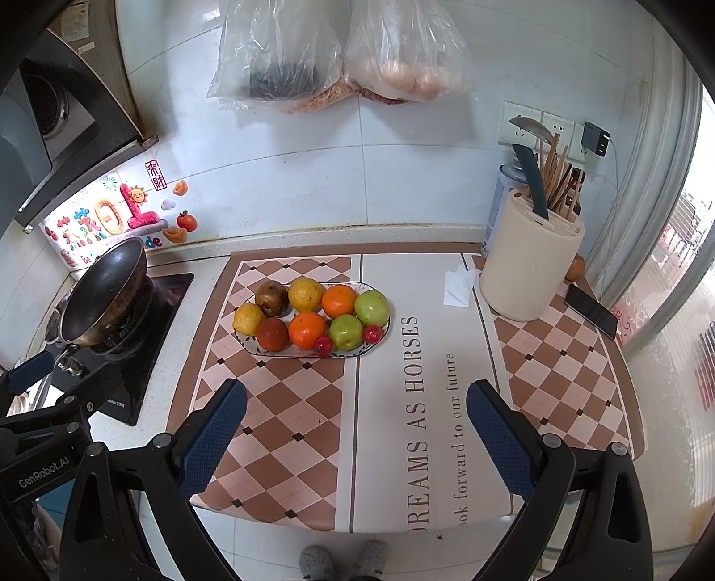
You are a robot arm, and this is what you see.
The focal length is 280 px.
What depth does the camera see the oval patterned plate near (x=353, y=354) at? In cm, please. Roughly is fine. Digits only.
42
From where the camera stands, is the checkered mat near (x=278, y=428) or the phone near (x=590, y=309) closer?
checkered mat
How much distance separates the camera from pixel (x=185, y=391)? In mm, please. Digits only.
419
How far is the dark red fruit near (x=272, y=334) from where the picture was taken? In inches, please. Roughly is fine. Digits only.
17
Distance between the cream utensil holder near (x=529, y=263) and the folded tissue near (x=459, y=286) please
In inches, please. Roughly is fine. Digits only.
6
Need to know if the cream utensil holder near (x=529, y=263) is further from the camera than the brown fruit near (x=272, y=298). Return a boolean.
False
